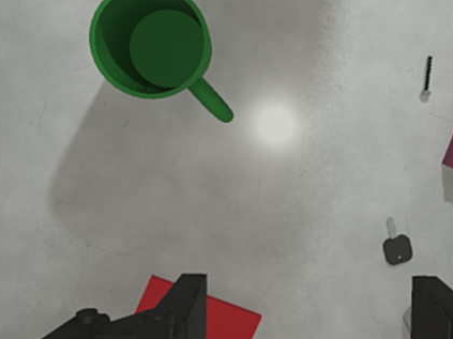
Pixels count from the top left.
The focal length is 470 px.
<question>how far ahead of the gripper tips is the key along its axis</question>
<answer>28.3 cm</answer>
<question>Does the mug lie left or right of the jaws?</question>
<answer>left</answer>
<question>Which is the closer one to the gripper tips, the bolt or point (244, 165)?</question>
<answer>point (244, 165)</answer>
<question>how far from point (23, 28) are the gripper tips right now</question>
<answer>33.2 cm</answer>
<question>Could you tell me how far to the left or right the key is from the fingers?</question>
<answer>9.8 cm to the right</answer>
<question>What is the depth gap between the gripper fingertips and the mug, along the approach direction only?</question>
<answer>24.2 cm</answer>
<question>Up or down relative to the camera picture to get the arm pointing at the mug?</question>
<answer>up</answer>
